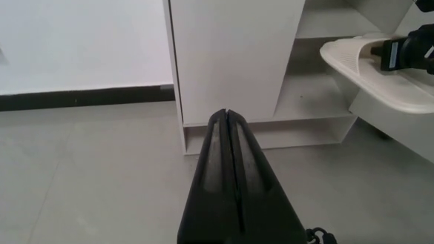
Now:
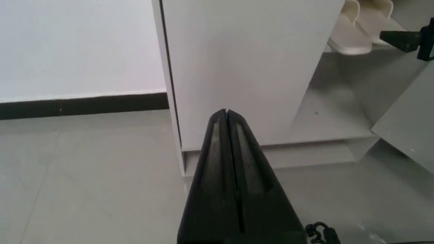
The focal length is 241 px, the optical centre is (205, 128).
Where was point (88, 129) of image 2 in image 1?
[100, 117]
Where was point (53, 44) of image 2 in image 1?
[73, 40]
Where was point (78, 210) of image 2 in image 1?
[92, 184]
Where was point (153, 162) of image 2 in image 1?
[158, 144]
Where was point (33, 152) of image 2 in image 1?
[51, 137]
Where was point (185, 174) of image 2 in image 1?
[186, 152]
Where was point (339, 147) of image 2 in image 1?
[323, 130]
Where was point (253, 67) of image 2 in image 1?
[241, 48]
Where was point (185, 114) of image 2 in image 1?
[187, 91]
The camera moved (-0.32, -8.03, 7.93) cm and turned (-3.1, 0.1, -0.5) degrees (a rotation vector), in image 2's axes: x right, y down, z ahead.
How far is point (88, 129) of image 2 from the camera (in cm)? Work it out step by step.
Same point in image 1: (100, 117)
Lens distortion: small
With the camera's turn undone = (100, 117) rotated by (3.1, -0.1, 0.5) degrees = (99, 103)
Disparity in y = 103 - 129 = -26 px
Pixels from centre = 103 - 128 = -25 px
Depth = (focal length × move down - pixels from centre × move ahead) / disparity = (241 × (-8.03) - (-25) × 7.93) / (-26) = (-1935.23 - (-198.25)) / (-26) = -1736.98 / (-26) = 66.8 cm
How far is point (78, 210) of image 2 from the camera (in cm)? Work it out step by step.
Same point in image 1: (92, 184)
Lens distortion: small
With the camera's turn undone = (92, 184) rotated by (3.1, -0.1, 0.5) degrees = (92, 169)
Disparity in y = 169 - 210 = -41 px
Pixels from centre = 169 - 128 = 41 px
Depth = (focal length × move down - pixels from centre × move ahead) / disparity = (241 × (-8.03) - 41 × 7.93) / (-41) = (-1935.23 - 325.13) / (-41) = -2260.36 / (-41) = 55.1 cm
